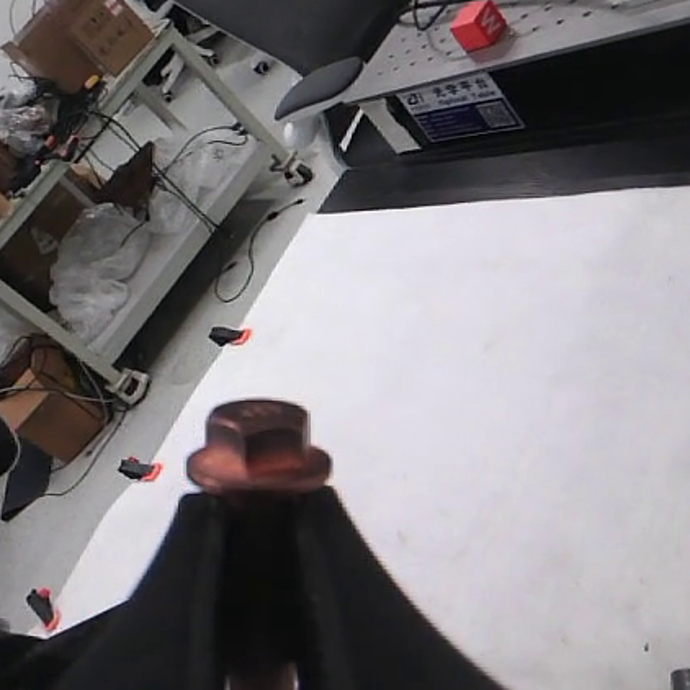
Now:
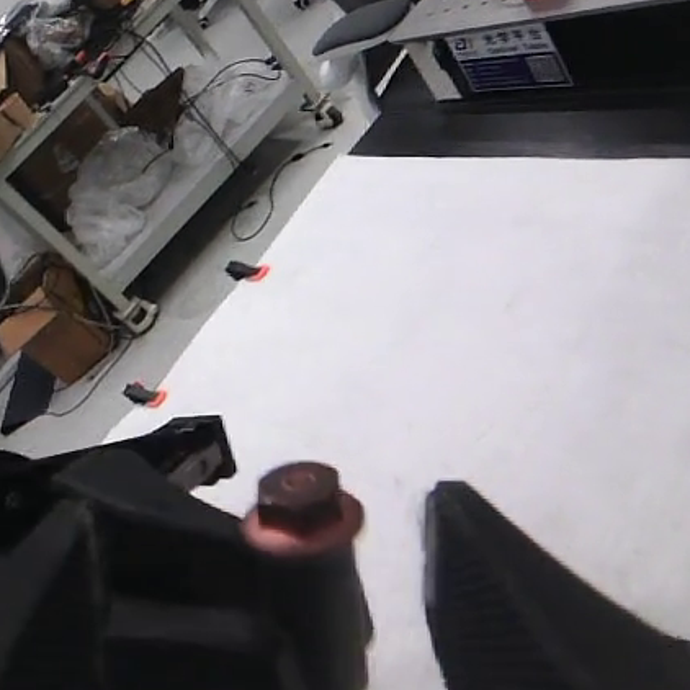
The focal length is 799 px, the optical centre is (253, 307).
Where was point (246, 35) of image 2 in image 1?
[210, 104]
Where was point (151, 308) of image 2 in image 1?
[142, 377]
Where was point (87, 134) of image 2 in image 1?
[64, 214]
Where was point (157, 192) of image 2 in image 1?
[138, 263]
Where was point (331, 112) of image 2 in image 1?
[300, 169]
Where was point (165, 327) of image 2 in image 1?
[158, 395]
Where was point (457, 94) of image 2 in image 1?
[415, 145]
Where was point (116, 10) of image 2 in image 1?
[82, 94]
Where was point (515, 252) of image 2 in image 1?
[489, 294]
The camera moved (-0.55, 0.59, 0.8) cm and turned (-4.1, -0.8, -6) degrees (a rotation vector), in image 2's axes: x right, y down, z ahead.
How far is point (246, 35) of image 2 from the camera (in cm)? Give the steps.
Match in image 1: (210, 104)
Lens distortion: small
Corrected for the turn = (210, 104) rotated by (4.1, 0.8, 6) degrees = (245, 39)
Disparity in y = 39 - 35 = 4 px, too small to triangulate
Estimated depth ≈ 293.0 cm
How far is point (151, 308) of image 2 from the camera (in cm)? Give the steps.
Match in image 1: (142, 377)
Lens distortion: small
Corrected for the turn = (142, 377) rotated by (4.1, 0.8, 6) degrees = (150, 308)
Disparity in x = 150 - 151 = -1 px, too small to triangulate
Estimated depth ≈ 231.1 cm
